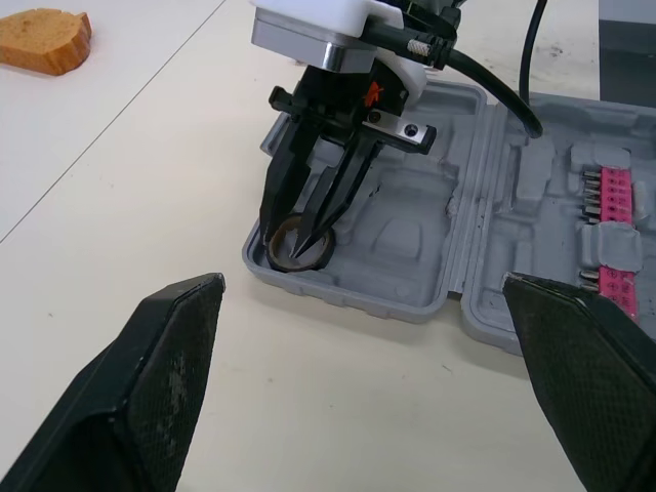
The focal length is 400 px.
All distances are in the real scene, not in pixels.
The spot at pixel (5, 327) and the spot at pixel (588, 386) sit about 11.6 inches from each other.
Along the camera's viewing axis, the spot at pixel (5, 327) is 9.5 inches out.
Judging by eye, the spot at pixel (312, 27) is 5.3 inches from the camera.
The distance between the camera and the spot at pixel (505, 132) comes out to 10.9 inches.
